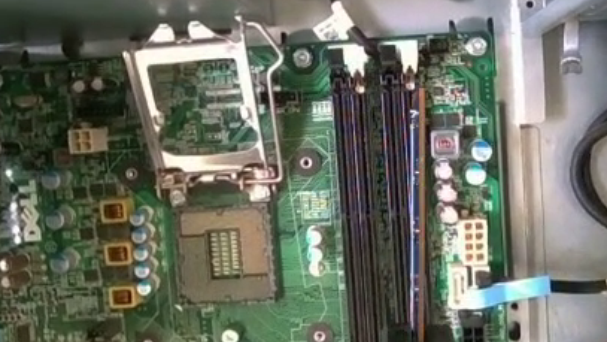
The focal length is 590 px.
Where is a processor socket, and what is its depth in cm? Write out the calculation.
Location: (221, 245)
Edge pixels: (224, 207), (228, 300)
Span in the image = √((228 - 224)² + (300 - 207)²) = 93 px
Real span ≈ 4.0 cm
Distance from the camera = focal length × real span / span in the image = 590 × 4.0 / 93 = 25.4 cm
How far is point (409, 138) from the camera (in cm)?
23.7
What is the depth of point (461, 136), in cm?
24.6
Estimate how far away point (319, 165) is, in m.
0.249
